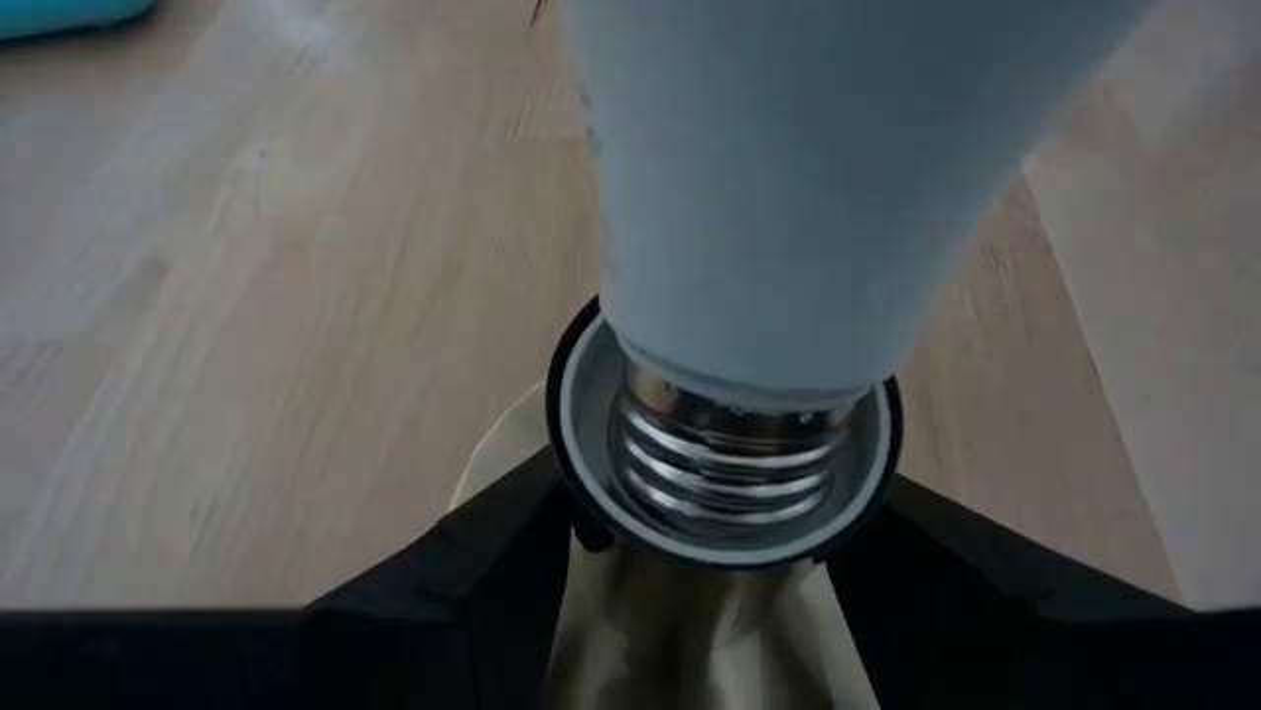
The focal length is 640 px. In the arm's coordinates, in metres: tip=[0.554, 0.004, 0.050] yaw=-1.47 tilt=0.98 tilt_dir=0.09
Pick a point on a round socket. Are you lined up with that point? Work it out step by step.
Round socket: at (594, 423)
Spot straight below the gripper: (681, 556)
Error right in the picture ≈ -0.016 m
Error up in the picture ≈ -0.005 m (as if seen from straight overhead; perspective puts the point's pixel above the landing spot)
Picture right, in the arm's axes = (cos(yaw), sin(yaw)) = (cos(-1.47), sin(-1.47)) = (0.101, -0.995)
Picture up, in the arm's axes = (-sin(yaw), cos(yaw)) = (0.995, 0.101)
Move = error right × picture right + error up × picture up = -0.016 × (0.101, -0.995) + (-0.005) × (0.995, 0.101) = (-0.007, 0.015) m
New position = tip + move = (0.554, 0.004) + (-0.007, 0.015) = (0.547, 0.019) m
Distance to move = √((-0.007)² + 0.015²) = 0.017 m
Lined up (within 0.02 m)? 0.017 < 0.02, so yes
